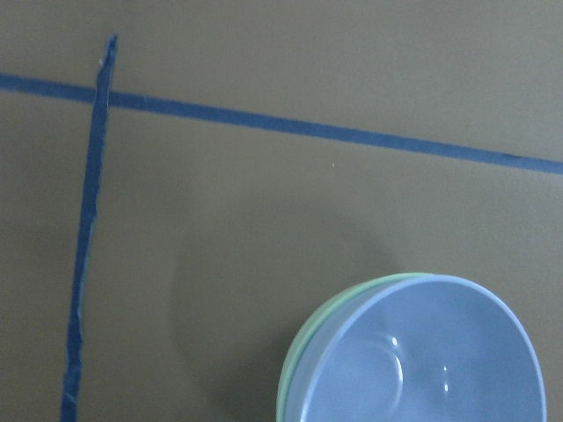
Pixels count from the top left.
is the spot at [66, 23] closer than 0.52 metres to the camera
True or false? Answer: true
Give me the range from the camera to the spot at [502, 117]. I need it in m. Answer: 0.319 metres
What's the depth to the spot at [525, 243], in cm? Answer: 31.7 centimetres
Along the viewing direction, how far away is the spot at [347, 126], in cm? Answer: 29.2 centimetres
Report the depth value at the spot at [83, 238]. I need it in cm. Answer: 25.1 centimetres
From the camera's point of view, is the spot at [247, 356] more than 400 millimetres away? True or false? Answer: false
